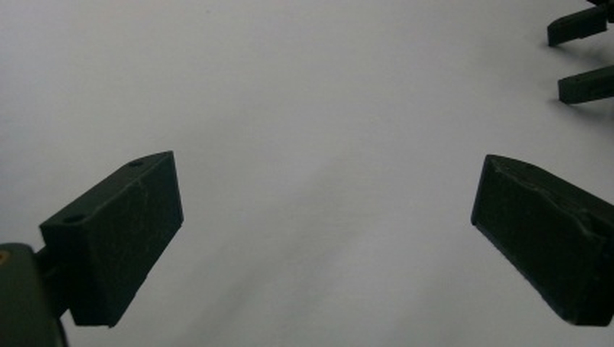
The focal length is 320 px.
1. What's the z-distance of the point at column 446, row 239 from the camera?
7.4 inches.
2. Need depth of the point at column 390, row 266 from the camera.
6.9 inches.
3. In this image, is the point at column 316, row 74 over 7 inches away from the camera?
Yes.
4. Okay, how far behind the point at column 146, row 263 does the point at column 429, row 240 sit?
4.2 inches.
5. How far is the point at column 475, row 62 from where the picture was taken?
10.7 inches.
